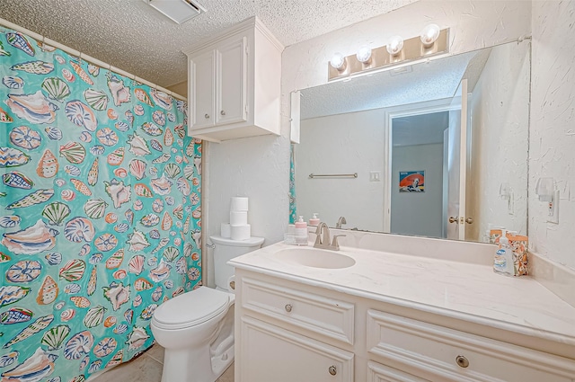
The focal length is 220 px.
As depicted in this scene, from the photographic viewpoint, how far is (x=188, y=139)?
196 centimetres

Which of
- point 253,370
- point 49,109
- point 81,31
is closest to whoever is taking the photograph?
point 253,370

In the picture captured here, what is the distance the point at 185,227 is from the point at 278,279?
51.0 inches

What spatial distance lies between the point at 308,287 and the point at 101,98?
1.69 metres

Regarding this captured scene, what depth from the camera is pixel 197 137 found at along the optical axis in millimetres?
1728

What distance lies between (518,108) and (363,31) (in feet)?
2.99

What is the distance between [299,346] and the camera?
0.91m

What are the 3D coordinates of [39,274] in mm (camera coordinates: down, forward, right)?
(443, 1181, -1313)

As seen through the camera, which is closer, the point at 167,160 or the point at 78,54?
the point at 78,54

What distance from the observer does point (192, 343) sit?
1263 millimetres

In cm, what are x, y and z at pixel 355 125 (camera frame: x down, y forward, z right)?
(-42, 141, 43)

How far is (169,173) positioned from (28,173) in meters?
0.77

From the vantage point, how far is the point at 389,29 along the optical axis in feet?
4.26

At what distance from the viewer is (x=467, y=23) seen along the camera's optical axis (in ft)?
3.67

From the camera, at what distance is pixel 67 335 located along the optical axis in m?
1.28

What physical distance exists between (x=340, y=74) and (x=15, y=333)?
2.25 metres

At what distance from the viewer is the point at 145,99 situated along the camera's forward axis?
1.65 metres

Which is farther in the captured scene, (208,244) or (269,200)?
(208,244)

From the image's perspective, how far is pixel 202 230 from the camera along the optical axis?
2.10 metres

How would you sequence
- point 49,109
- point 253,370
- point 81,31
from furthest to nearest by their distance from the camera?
point 81,31, point 49,109, point 253,370

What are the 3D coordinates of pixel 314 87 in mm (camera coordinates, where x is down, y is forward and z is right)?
(-701, 1510, 186)

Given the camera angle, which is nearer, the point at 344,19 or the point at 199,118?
the point at 344,19

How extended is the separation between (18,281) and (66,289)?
214 mm
